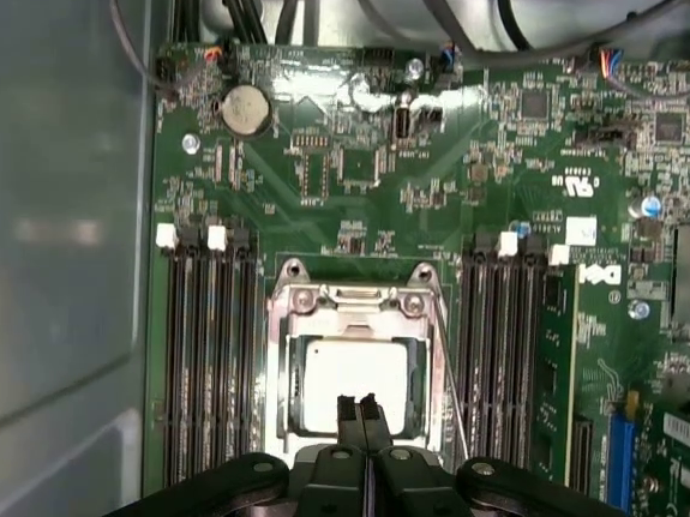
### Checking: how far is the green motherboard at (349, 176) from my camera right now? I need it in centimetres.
Approx. 20.6 cm.

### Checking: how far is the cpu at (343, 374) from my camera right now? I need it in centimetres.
Approx. 19.9 cm.

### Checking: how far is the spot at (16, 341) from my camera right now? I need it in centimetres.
Approx. 12.5 cm.

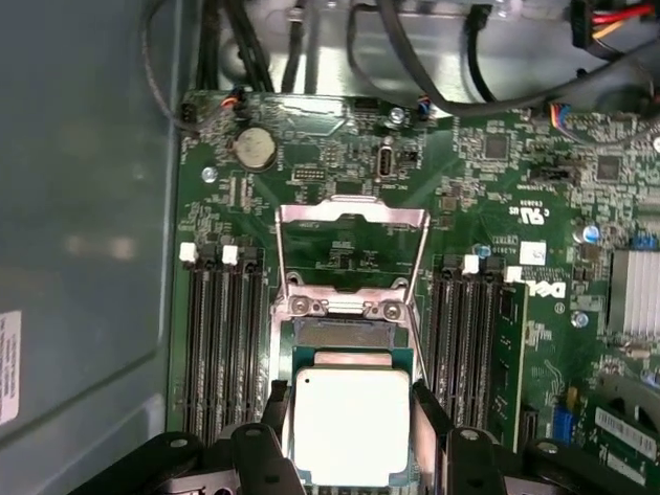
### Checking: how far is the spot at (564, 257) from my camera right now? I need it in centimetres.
Approx. 21.5 cm.

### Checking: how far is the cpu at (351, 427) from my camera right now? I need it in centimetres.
Approx. 14.7 cm.

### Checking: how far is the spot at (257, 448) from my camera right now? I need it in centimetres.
Approx. 9.7 cm.

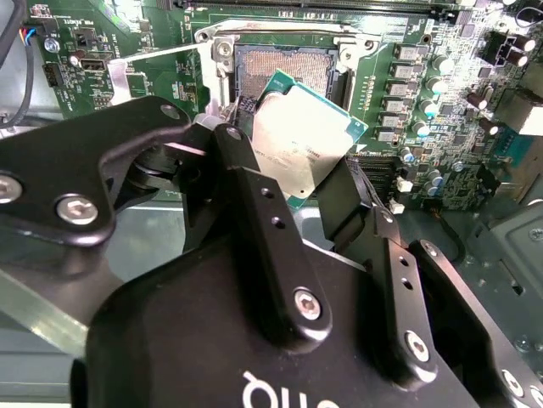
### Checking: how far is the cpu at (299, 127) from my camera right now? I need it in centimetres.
Approx. 14.5 cm.

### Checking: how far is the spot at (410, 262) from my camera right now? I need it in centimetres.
Approx. 10.1 cm.

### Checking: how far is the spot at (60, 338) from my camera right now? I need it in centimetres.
Approx. 6.1 cm.

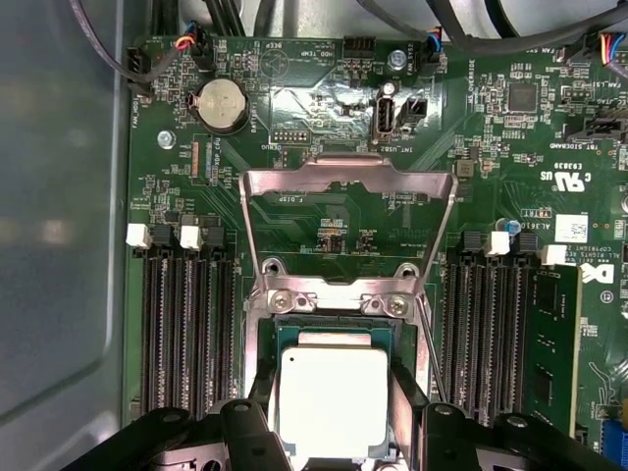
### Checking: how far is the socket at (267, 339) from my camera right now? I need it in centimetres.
Approx. 16.3 cm.

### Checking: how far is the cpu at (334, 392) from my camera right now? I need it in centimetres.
Approx. 15.3 cm.

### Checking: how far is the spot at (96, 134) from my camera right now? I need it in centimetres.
Approx. 14.5 cm.

